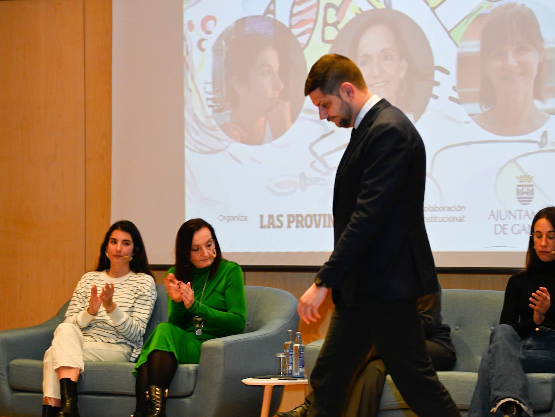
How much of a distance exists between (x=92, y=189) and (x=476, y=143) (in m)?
2.72

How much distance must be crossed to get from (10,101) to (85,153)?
0.68 meters

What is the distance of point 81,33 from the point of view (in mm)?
9096

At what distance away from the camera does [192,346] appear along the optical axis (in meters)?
6.80

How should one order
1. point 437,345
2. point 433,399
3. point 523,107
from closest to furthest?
1. point 433,399
2. point 437,345
3. point 523,107

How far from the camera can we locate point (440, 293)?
6.65 meters

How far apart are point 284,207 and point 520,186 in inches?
57.8

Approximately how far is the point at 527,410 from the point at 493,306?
5.33 ft

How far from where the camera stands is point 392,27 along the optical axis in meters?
7.89

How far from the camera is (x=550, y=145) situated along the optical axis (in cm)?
739

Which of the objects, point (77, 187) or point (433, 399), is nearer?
point (433, 399)

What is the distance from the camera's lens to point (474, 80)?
7.64 m

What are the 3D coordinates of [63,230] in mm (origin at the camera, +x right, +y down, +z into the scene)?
(-1408, 145, 9089)

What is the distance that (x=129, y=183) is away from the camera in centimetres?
867

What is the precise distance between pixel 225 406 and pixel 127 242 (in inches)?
59.2

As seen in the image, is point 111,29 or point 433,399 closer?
point 433,399

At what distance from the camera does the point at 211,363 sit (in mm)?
6334

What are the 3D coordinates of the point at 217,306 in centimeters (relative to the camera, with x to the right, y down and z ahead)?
(-31, 50, 706)

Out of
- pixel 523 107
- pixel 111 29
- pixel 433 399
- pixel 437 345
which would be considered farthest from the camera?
pixel 111 29

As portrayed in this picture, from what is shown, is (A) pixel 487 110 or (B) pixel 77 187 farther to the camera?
(B) pixel 77 187

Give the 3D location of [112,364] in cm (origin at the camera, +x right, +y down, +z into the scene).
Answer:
(-79, 75, 667)

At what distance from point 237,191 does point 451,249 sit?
4.64 feet

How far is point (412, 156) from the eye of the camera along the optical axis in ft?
13.9
